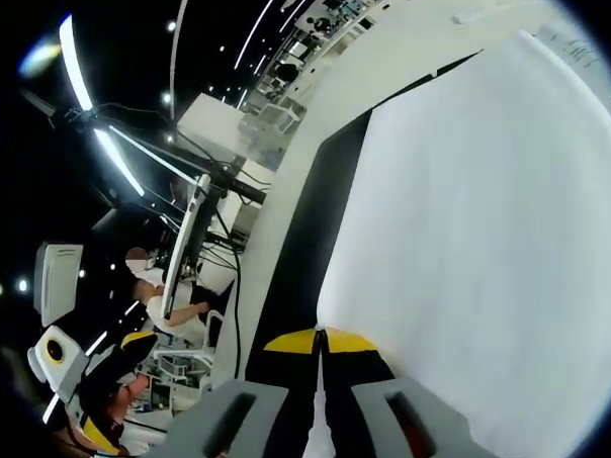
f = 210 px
- Depth check: which is nearer the camera, point <324, 166> or point <178, 86>?
- point <324, 166>
- Any idea how far point <452, 244> is from point <353, 91>, in cm?
- 29.8 cm
- Tell which is farther away: point <283, 210> or point <256, 64>.
- point <256, 64>
- Which has the lower depth value, point <353, 91> or point <452, 244>?
- point <452, 244>
